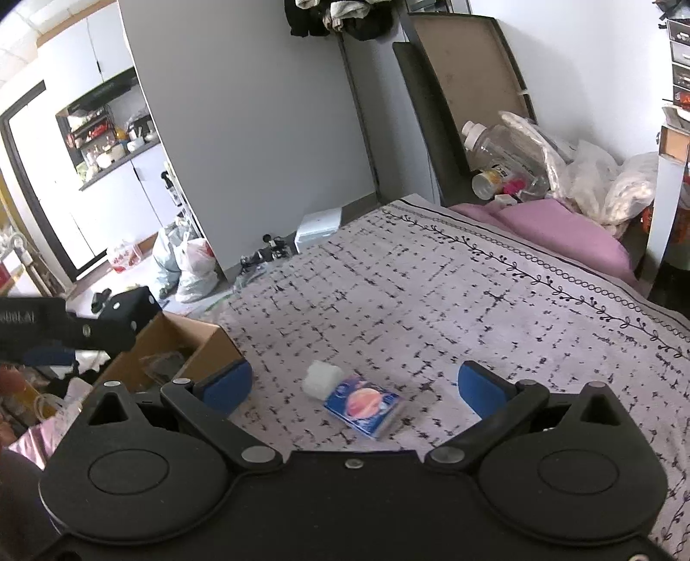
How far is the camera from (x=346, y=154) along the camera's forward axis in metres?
1.503

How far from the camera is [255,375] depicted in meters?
0.393

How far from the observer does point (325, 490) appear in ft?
0.155

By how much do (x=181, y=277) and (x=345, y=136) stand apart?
1056 mm

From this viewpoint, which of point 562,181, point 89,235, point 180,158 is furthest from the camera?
point 89,235

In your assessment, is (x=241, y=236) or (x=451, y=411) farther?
(x=241, y=236)

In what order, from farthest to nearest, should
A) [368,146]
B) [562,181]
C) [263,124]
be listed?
[368,146] > [263,124] > [562,181]

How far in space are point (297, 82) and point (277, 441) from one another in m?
1.402

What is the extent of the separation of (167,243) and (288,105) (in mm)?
885

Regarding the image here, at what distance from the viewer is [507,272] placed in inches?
15.74

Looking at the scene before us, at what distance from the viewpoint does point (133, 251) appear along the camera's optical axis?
198.3cm

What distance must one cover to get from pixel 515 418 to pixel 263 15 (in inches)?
60.21

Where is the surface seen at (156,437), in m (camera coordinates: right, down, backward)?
(-0.042, 0.033, -0.054)

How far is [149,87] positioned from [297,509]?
1.422m

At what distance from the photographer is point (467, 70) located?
2.011ft

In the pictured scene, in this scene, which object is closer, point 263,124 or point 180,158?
point 180,158

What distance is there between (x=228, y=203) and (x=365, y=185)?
0.709 meters

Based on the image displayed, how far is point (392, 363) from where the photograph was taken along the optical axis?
1.164ft

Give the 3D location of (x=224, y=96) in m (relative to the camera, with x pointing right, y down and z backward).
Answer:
(-0.535, -0.773, -1.084)

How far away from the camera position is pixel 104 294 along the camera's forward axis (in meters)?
1.742

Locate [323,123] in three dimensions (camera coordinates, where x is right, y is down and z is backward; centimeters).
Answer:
(-14.8, -75.1, -137.0)

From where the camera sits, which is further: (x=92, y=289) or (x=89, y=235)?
(x=89, y=235)

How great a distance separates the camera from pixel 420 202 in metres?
0.625
